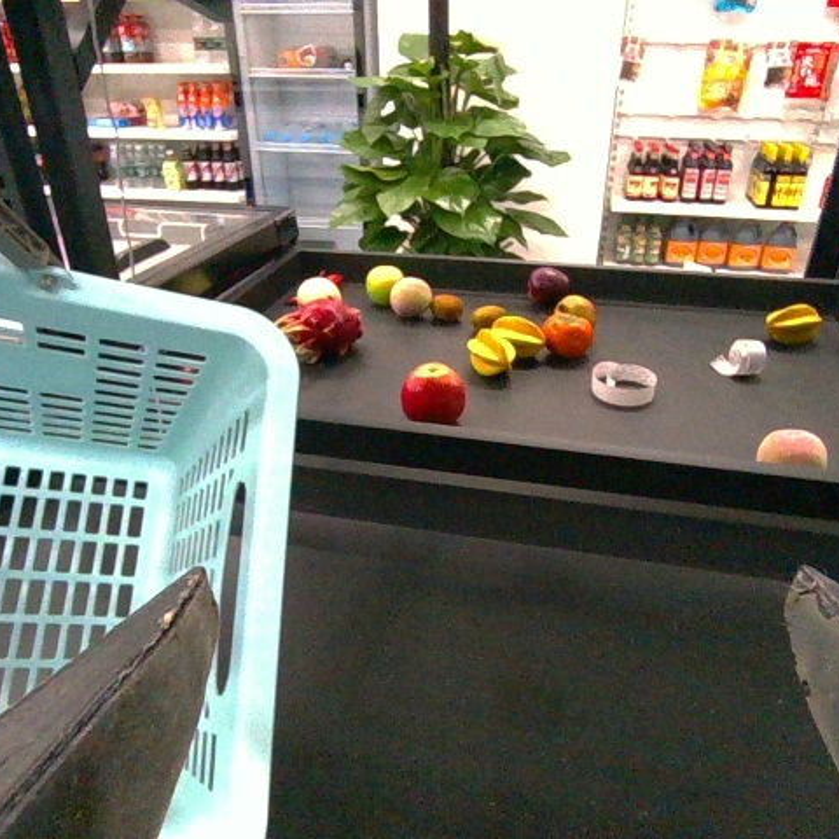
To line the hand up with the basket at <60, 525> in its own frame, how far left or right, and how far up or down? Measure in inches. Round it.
Aligning the claw with the basket at <60, 525> in the gripper frame takes 10 in to the left and 8 in down.

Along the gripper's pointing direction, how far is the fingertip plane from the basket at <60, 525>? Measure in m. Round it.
About 0.29 m.

